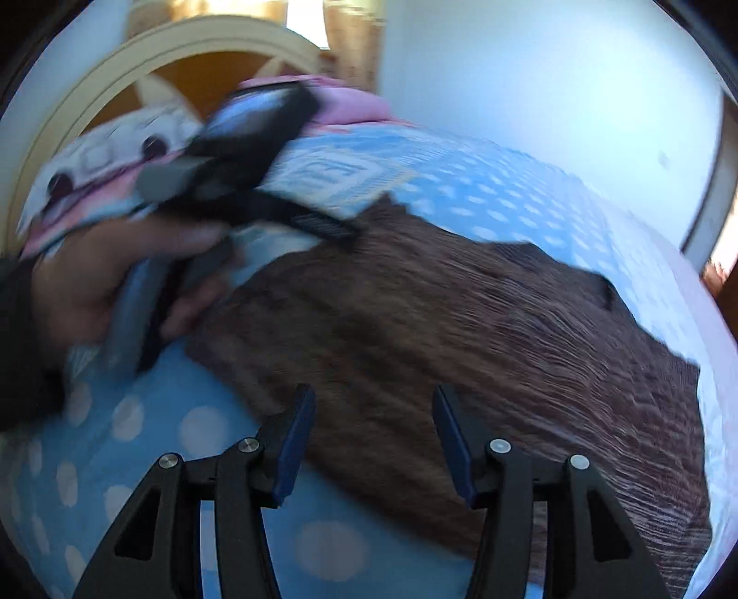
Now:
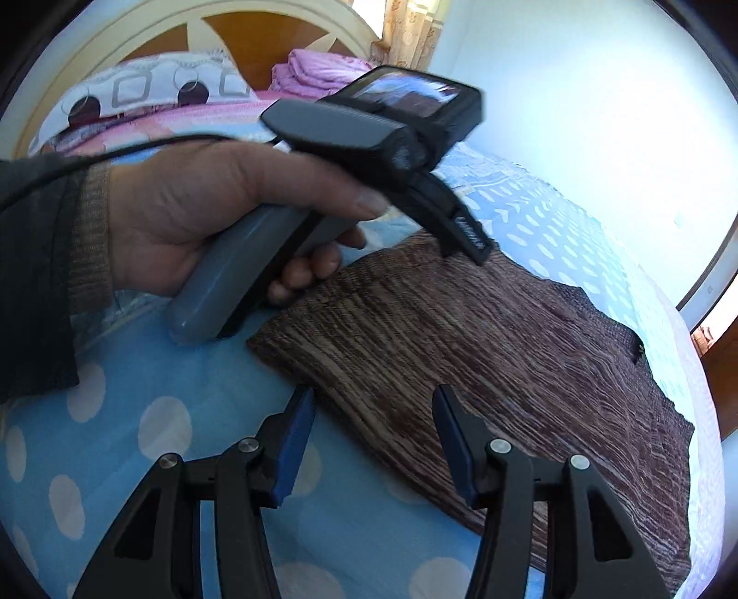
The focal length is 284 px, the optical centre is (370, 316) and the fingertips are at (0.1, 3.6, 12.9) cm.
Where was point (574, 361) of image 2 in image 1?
[507, 318]
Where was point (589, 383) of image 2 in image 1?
[527, 338]
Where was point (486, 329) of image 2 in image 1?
[393, 302]
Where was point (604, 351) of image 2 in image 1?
[553, 301]
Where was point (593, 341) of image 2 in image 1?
[537, 293]
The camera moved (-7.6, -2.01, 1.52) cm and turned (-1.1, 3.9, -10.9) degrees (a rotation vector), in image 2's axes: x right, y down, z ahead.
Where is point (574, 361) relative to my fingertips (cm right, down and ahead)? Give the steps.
Same point in image 1: (507, 318)
Lens distortion: too large to triangulate
Depth ~ 18.0 cm
Right of the camera ~ 16.1 cm
Down from the camera ~ 3.6 cm
Offset = (right, down, depth) - fingertips = (16.1, 3.6, 18.0) - (0.1, 3.6, 12.9) = (16.0, 0.0, 5.1) cm
Between the fingers? no
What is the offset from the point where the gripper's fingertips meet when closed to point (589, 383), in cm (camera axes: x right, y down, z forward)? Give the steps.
Same point in image 1: (527, 338)
Lens distortion: too large to triangulate
Depth ~ 16.7 cm
Right of the camera ~ 17.0 cm
Down from the camera ~ 5.2 cm
Offset = (right, down, depth) - fingertips = (17.0, 5.2, 16.7) - (0.1, 3.6, 12.9) = (16.9, 1.6, 3.8) cm
Between the fingers? no
